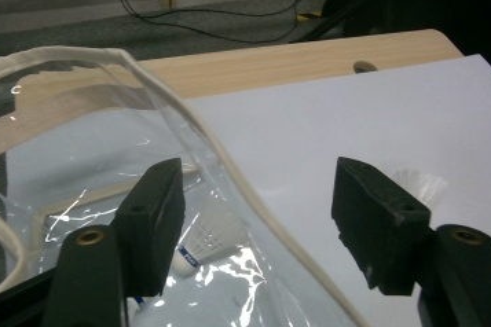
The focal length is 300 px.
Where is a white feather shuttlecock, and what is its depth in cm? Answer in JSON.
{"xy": [425, 186], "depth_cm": 34.2}
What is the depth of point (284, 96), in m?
0.44
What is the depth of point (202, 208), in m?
0.34
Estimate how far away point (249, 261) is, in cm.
31.5
